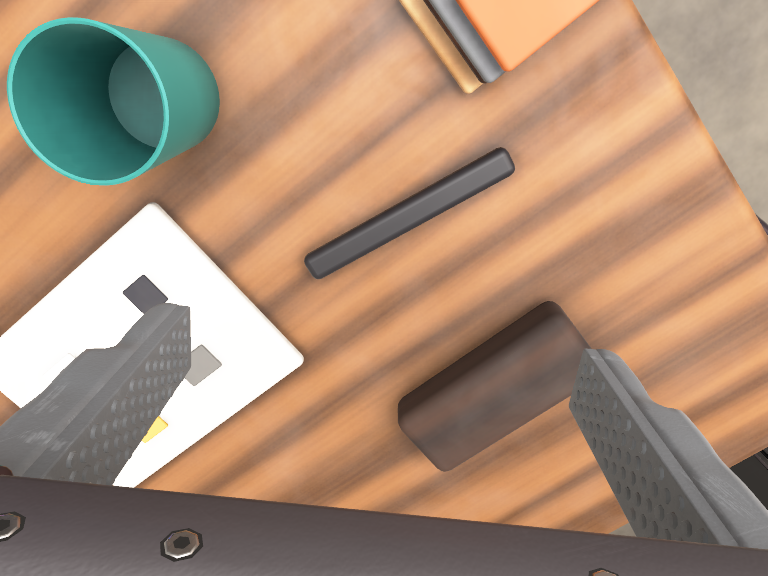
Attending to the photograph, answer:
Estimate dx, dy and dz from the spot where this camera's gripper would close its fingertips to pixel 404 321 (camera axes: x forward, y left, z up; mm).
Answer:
(212, -13, -2)

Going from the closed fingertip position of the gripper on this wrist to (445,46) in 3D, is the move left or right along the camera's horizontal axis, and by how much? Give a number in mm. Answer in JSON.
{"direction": "right", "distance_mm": 33}

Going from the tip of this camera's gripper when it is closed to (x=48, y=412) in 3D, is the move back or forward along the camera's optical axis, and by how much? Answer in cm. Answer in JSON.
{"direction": "back", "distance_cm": 5.8}

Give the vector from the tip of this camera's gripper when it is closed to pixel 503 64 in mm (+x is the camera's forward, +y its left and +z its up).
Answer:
(113, -58, 129)

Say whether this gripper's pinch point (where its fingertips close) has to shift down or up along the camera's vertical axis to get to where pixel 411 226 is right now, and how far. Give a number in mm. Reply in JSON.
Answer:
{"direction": "up", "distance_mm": 57}

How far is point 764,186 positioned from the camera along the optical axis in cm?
116.7

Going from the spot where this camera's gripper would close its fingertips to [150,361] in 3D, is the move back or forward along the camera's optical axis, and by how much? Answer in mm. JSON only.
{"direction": "back", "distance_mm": 32}

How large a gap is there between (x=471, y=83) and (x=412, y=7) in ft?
0.164

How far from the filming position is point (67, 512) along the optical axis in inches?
2.68

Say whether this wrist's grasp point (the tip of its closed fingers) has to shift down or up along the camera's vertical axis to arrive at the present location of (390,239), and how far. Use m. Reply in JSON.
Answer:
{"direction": "up", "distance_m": 0.049}

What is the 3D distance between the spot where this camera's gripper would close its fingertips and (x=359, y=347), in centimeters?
22.0

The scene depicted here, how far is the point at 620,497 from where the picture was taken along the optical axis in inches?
5.09

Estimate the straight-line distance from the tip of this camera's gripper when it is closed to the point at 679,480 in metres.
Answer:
0.080

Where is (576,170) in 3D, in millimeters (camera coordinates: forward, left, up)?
(337, -115, 70)

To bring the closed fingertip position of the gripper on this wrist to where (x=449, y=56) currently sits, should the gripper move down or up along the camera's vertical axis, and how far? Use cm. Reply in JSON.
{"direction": "up", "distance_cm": 14.5}

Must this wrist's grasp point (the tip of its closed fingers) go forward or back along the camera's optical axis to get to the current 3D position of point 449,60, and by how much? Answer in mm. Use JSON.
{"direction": "forward", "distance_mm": 142}

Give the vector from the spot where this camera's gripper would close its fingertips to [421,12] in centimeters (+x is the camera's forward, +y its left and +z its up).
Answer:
(13.4, -1.9, 16.5)

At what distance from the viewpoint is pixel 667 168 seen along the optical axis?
336 mm
